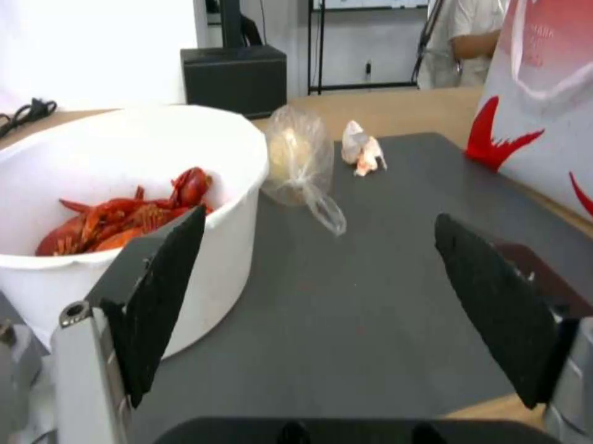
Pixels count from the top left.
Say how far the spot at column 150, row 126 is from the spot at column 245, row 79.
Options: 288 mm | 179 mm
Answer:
288 mm
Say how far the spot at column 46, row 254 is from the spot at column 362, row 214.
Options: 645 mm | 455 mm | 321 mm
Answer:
321 mm
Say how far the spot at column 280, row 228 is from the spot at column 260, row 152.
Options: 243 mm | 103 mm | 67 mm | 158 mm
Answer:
103 mm
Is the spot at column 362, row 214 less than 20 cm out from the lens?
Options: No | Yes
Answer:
No
